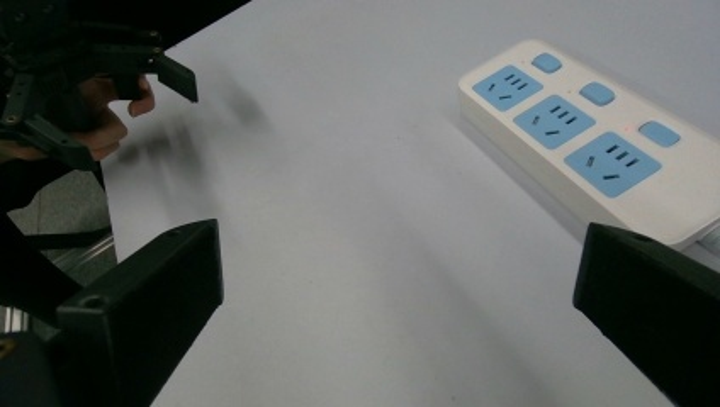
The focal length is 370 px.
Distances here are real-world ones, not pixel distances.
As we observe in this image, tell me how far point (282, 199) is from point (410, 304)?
0.13 m

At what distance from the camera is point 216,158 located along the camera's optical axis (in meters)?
0.34

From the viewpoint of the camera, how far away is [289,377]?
21.6cm

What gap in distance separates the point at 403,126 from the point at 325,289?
142 mm

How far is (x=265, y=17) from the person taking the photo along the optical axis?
0.46 meters

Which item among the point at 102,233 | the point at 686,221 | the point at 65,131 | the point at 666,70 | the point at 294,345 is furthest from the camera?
the point at 102,233

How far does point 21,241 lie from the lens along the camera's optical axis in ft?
1.39

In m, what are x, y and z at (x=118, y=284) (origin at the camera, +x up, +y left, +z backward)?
(-0.014, 0.042, -0.063)

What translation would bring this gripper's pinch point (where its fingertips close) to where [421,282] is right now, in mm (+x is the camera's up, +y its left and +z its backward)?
(-41, -29, -111)

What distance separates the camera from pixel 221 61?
434 mm

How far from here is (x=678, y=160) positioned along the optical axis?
0.622 feet

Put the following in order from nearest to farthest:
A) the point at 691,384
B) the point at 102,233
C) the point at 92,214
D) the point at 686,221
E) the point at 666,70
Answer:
the point at 691,384 < the point at 686,221 < the point at 666,70 < the point at 102,233 < the point at 92,214

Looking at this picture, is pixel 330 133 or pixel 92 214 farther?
pixel 92 214

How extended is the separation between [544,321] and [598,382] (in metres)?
0.03

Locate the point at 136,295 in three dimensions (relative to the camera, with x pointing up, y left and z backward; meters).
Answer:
(-0.016, 0.038, -0.062)

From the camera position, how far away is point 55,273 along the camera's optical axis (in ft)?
1.53

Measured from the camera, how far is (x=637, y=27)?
28.3 cm

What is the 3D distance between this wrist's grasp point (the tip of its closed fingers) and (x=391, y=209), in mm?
146

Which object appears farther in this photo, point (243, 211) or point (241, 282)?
point (243, 211)

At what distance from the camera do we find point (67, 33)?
272 mm

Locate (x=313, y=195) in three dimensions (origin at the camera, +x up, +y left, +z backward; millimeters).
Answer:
(6, 35, -284)

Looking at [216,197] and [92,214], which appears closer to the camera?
[216,197]

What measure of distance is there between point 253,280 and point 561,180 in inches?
8.14

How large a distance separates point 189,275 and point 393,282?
0.539 feet

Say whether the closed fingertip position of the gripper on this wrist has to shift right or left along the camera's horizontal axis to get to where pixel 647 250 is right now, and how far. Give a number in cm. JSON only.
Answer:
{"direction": "right", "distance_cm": 4.9}

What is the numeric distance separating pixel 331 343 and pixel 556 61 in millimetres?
234

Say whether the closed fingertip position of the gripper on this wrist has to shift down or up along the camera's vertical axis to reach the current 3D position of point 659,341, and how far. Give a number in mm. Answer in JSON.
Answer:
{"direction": "down", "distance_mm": 20}
